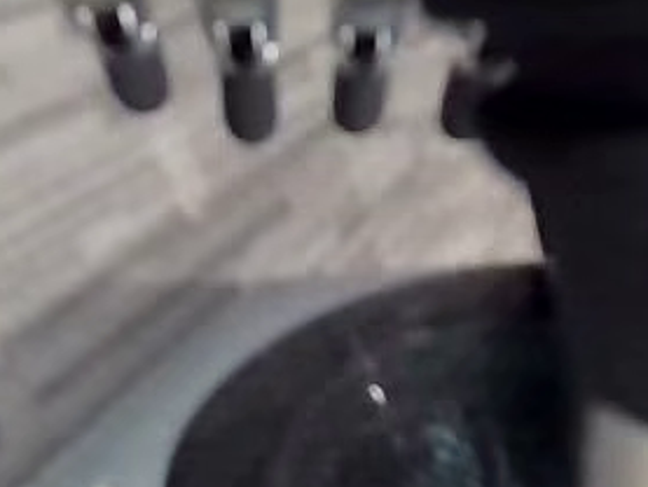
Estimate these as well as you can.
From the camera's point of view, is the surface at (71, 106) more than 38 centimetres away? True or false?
True.
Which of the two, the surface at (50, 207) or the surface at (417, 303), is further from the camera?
The surface at (50, 207).
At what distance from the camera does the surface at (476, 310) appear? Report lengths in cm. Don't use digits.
Sixty centimetres.
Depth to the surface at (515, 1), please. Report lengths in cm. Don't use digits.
Five centimetres.
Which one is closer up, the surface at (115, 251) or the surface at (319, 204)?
The surface at (115, 251).
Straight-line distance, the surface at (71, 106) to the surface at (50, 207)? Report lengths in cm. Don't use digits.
Twelve centimetres.
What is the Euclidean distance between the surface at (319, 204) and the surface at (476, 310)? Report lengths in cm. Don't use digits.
Sixty-five centimetres.
